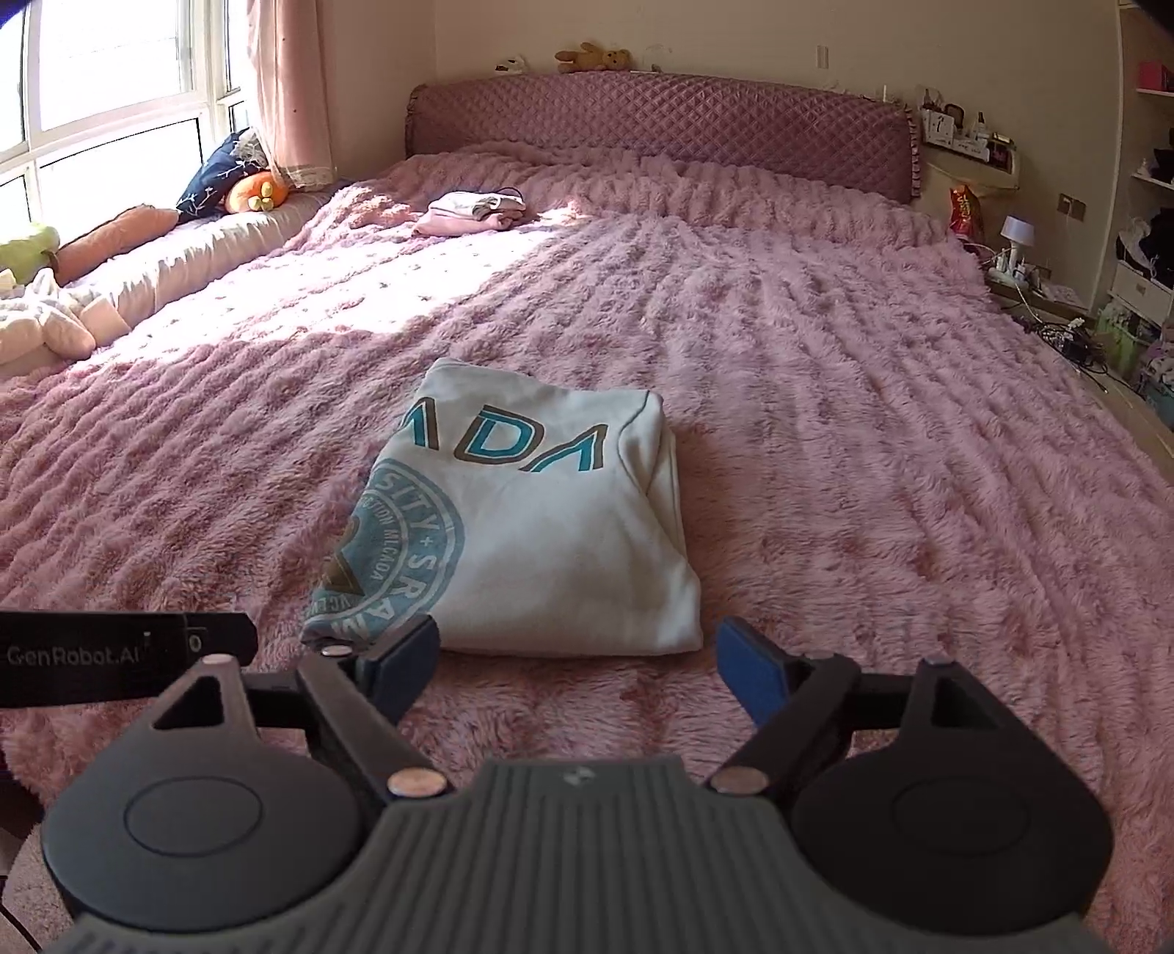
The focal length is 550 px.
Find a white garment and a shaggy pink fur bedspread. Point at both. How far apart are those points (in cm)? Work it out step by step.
White garment: at (519, 511), depth ≈ 39.2 cm
Shaggy pink fur bedspread: at (902, 481), depth ≈ 44.5 cm
Difference in the image plane ≈ 34.1 cm
Depth difference = 44.5 - 39.2 = 5.3 cm
Straight-line distance = sqrt(difference in the image plane^2 + depth difference^2) = sqrt(34.1^2 + 5.3^2) = 34.5 cm
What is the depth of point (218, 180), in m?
1.303
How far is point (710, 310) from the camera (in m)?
0.805
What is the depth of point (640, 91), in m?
1.663
